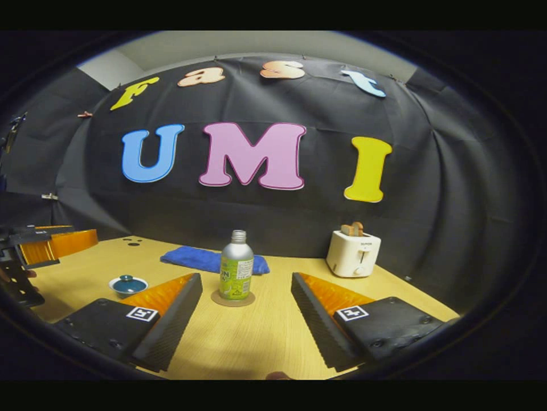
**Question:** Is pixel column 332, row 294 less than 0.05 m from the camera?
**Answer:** nope

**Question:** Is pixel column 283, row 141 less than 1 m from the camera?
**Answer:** yep

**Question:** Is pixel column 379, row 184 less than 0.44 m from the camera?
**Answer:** nope

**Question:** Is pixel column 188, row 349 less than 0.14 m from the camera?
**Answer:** nope

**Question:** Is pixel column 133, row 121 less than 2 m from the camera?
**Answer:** yep

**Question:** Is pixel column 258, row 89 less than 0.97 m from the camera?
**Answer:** yep

